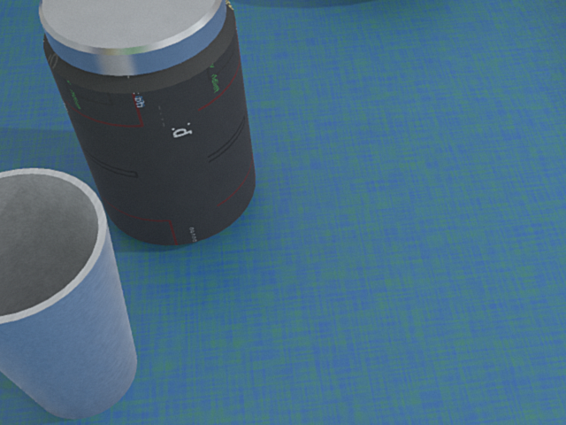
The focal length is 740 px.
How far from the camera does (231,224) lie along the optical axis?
1.364 ft

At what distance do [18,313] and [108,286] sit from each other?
41 millimetres

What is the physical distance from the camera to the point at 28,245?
1.102ft

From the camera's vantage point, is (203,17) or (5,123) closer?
(203,17)

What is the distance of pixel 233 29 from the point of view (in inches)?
13.56

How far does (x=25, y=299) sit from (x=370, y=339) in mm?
168

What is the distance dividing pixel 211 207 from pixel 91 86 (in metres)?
0.099

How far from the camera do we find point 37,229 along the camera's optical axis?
33.1 centimetres

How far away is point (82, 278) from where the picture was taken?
274 mm

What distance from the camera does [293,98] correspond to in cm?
48.6

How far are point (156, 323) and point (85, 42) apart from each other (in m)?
0.149

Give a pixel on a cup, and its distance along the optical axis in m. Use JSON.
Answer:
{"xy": [22, 266], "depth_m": 0.341}

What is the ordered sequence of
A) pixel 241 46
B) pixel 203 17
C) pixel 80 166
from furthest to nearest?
pixel 241 46, pixel 80 166, pixel 203 17

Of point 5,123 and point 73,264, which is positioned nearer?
point 73,264

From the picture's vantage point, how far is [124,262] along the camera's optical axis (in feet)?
1.350

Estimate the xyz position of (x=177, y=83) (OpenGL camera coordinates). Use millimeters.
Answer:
(-46, 56, -324)

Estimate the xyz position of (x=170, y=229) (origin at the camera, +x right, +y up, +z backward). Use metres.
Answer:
(-0.060, -0.009, -0.398)

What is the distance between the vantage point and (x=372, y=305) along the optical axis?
385 mm
